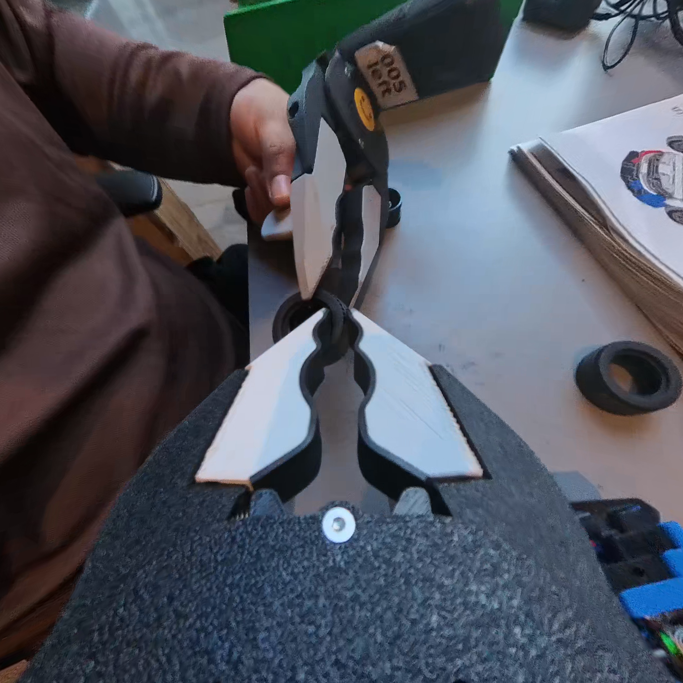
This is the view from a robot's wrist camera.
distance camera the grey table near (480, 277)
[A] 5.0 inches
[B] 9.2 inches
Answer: B
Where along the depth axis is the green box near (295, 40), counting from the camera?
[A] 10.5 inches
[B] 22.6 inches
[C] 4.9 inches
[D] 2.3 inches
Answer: A
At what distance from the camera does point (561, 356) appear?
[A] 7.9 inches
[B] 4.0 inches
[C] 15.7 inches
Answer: A
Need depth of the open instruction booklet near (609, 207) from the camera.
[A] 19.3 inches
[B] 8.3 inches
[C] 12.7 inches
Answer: B
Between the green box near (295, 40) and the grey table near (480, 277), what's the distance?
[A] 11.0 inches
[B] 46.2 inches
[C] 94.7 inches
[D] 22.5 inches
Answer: A
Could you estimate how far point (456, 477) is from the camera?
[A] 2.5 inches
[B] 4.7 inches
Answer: A
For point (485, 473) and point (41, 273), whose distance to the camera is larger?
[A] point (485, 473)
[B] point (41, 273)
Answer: B
